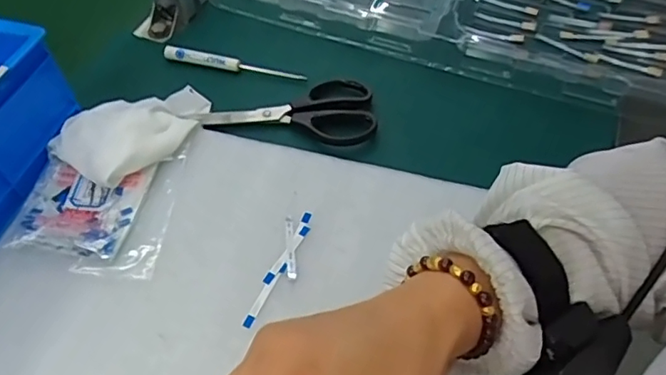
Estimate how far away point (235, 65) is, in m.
0.490
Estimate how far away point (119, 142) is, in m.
0.411
